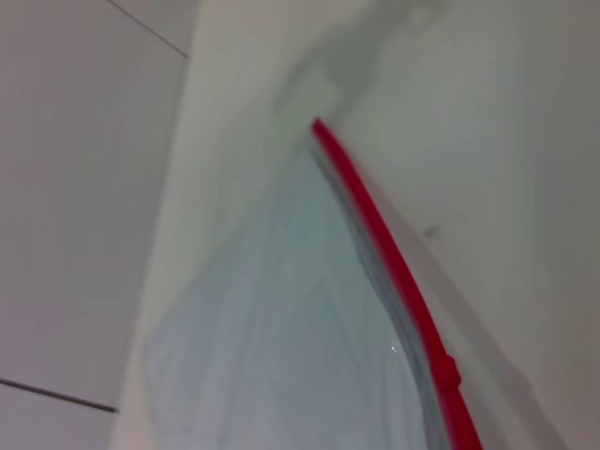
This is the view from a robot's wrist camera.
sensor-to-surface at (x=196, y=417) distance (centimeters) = 37.2
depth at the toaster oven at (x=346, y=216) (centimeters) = not visible
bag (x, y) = (x=282, y=348)
